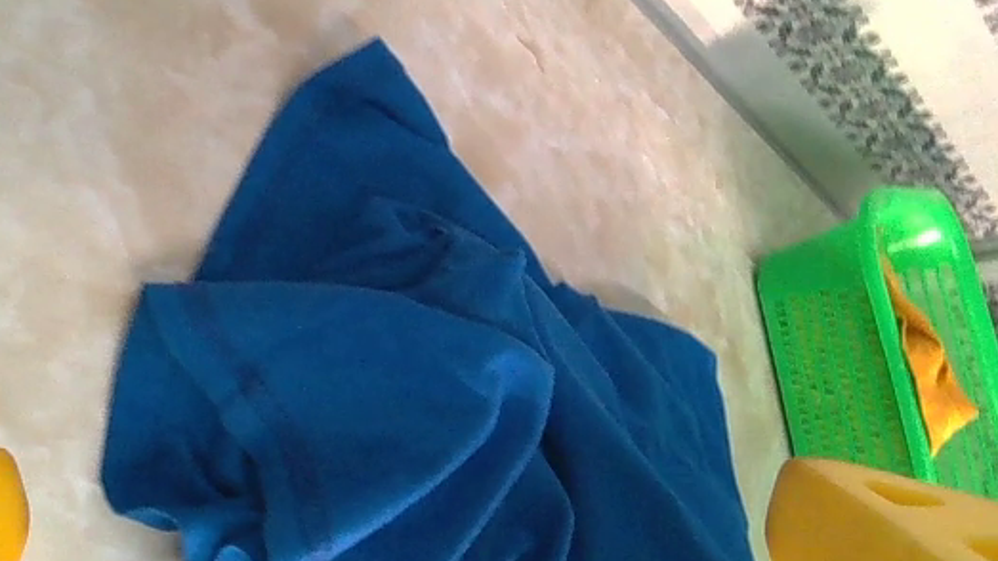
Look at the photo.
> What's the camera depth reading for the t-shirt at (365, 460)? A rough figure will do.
24 centimetres
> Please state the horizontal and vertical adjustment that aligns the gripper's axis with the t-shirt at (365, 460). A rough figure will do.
left 1 centimetre, then down 10 centimetres
